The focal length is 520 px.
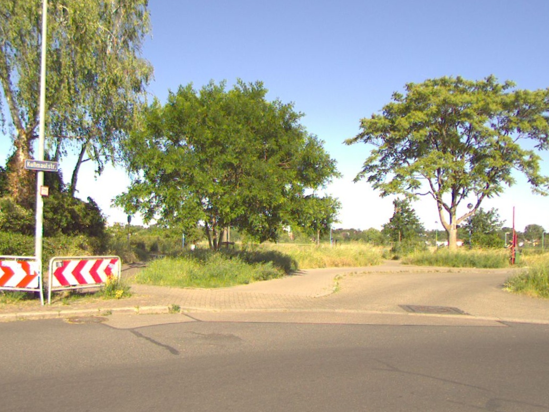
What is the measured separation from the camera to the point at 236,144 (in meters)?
15.1

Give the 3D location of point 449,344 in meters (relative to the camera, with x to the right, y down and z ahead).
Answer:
(2.42, 1.88, 7.63)

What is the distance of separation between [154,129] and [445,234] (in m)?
25.7

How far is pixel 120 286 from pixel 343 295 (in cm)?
583

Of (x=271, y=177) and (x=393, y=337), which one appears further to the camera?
(x=271, y=177)

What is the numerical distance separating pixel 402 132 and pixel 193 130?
24056 millimetres

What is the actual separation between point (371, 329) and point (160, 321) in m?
3.48

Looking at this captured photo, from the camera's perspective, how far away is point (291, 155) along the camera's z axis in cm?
1638

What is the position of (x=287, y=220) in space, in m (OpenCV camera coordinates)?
(0.36, 0.45, 16.64)

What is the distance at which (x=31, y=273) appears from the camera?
9886 millimetres

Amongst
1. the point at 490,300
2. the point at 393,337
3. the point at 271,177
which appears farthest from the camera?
the point at 271,177

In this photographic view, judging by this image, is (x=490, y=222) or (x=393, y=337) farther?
(x=490, y=222)

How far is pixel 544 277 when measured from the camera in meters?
18.8

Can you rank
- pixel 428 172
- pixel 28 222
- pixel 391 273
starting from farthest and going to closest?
1. pixel 428 172
2. pixel 391 273
3. pixel 28 222

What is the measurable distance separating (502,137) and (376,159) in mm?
7439

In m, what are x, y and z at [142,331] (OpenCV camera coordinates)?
(-1.99, 1.81, 7.54)

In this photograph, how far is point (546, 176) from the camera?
1341 inches

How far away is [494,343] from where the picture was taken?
7.82 m

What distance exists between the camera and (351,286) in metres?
16.5

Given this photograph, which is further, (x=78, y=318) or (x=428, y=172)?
(x=428, y=172)

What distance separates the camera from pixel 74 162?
23959 millimetres

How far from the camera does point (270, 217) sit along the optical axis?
17600 mm

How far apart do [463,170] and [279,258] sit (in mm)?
22446
